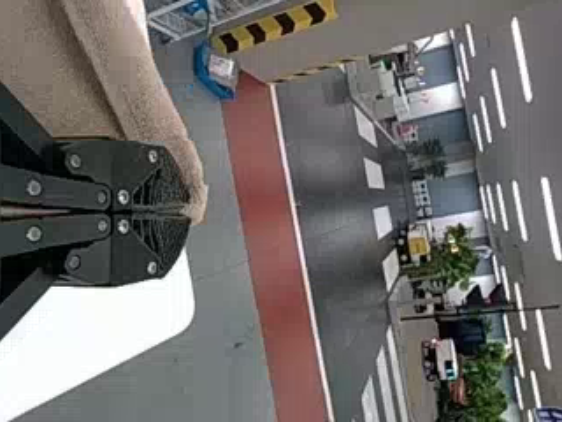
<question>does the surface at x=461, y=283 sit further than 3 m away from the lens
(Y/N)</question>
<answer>Y</answer>
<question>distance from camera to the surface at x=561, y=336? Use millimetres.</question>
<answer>5901 mm</answer>
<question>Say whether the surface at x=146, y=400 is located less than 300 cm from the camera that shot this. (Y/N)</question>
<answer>Y</answer>
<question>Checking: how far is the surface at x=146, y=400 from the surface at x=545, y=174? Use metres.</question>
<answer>6.06 m</answer>
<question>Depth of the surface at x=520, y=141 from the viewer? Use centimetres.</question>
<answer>647 cm</answer>
